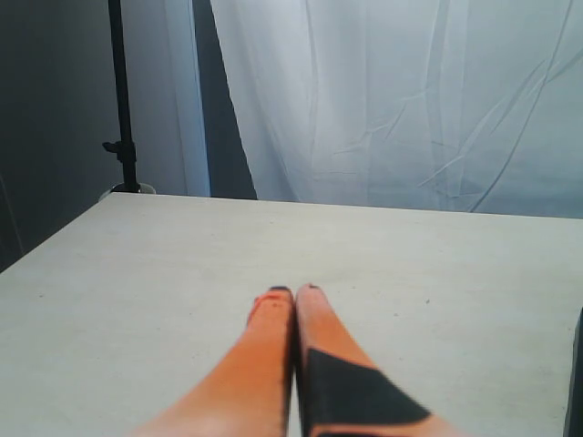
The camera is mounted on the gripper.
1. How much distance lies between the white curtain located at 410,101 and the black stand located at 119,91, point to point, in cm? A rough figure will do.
It comes to 49 centimetres.
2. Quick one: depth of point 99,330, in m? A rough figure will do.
It's 0.45 metres away.
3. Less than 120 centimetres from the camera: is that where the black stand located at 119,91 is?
yes
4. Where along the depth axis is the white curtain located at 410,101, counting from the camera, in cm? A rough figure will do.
Close to 76 centimetres.
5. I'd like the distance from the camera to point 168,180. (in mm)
Roughly 1010 millimetres from the viewpoint.
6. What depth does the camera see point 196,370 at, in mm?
The camera is 402 millimetres from point 196,370.
